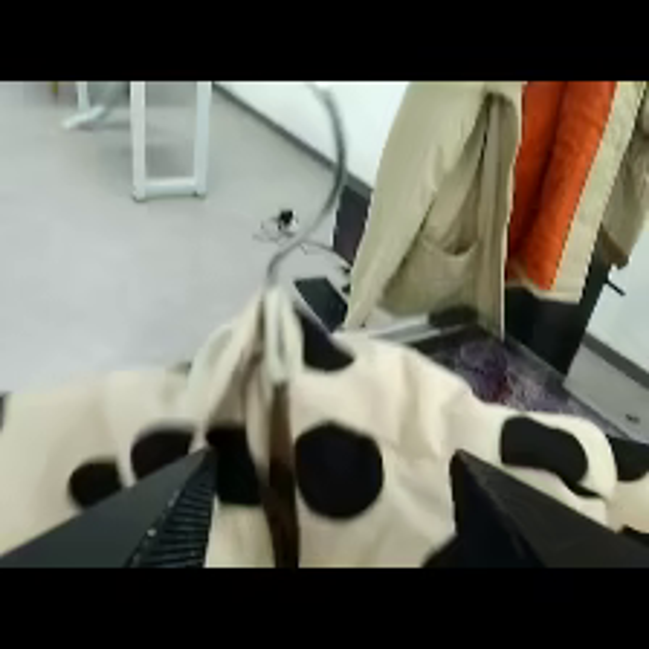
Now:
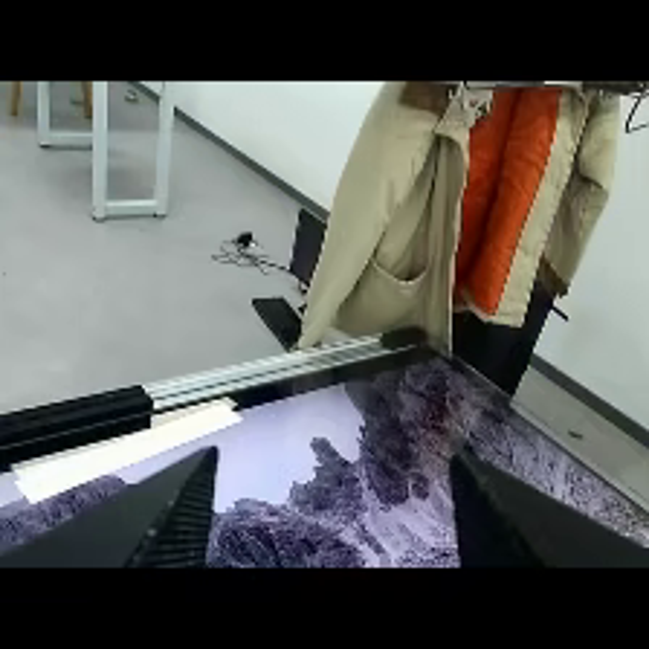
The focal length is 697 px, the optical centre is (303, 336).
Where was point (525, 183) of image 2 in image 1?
[583, 145]
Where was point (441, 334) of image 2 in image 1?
[493, 313]
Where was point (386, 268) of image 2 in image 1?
[434, 242]
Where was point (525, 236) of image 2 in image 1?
[583, 203]
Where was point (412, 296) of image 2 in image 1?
[462, 273]
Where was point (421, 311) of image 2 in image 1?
[471, 288]
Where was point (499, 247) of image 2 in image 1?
[554, 217]
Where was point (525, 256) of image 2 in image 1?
[583, 225]
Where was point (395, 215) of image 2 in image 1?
[443, 184]
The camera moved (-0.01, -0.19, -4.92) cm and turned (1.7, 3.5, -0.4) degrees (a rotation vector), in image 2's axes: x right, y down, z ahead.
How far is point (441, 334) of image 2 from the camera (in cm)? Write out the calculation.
Match in image 1: (493, 313)
Lens distortion: small
Without the rotation = (493, 313) rotated by (-1.7, -3.5, 0.4) degrees = (448, 335)
Disparity in x = 448 − 441 = 7 px, too small to triangulate
Depth by eye ≈ 115.6 cm
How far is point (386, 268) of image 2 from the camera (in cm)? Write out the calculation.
Match in image 1: (434, 242)
Lens distortion: small
Without the rotation = (434, 242) rotated by (-1.7, -3.5, 0.4) degrees = (391, 265)
Disparity in x = 391 − 386 = 5 px, too small to triangulate
Depth by eye ≈ 108.9 cm
